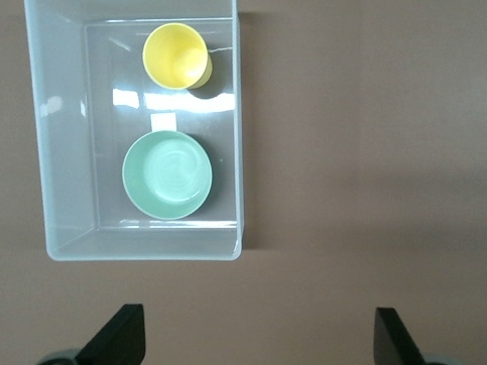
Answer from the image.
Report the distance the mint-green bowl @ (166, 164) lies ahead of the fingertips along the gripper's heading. 40.3 centimetres.
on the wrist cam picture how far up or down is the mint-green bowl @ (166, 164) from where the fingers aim 5.1 centimetres up.
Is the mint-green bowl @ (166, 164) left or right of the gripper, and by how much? 16.1 centimetres to the left.
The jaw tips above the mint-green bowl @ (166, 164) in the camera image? No.
